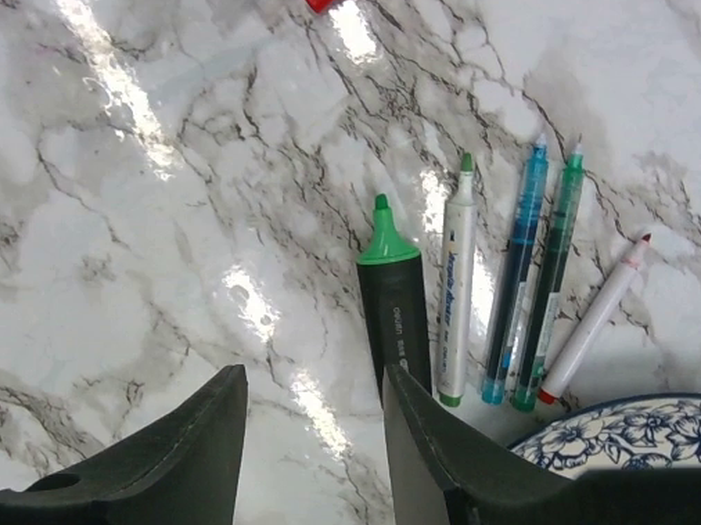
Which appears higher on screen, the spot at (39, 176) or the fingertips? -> The spot at (39, 176).
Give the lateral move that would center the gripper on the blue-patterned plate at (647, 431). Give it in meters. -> Right: 0.151 meters.
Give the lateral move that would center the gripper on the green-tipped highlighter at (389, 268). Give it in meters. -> Right: 0.029 meters.
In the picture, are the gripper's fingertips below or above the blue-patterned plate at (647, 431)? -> Above.
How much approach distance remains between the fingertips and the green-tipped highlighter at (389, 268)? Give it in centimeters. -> 7.4 centimeters.
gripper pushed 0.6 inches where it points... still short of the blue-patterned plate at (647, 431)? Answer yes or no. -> Yes.
